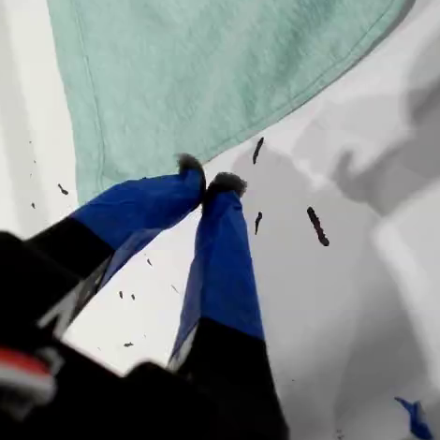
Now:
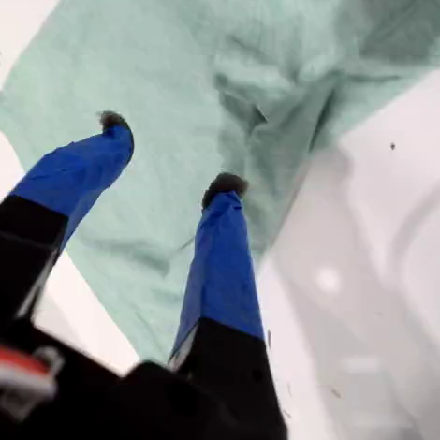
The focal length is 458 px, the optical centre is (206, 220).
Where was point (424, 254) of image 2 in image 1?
out of view
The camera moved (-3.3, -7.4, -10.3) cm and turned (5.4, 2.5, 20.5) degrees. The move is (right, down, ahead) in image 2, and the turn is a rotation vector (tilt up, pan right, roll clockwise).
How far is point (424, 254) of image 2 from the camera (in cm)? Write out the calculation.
Same point in image 1: out of view, so can't triangulate
Depth by eye ≈ 23.7 cm
